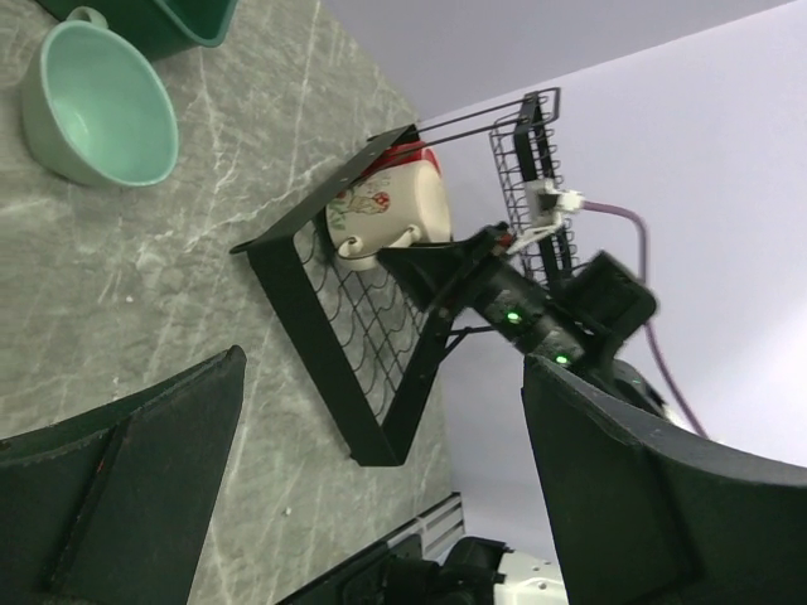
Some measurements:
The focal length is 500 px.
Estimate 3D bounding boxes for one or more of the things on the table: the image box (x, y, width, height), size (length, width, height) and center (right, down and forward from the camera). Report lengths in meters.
- light green mug: [21, 8, 158, 179], [0.096, 0.086, 0.061], [-0.198, -0.115, 0.303] m

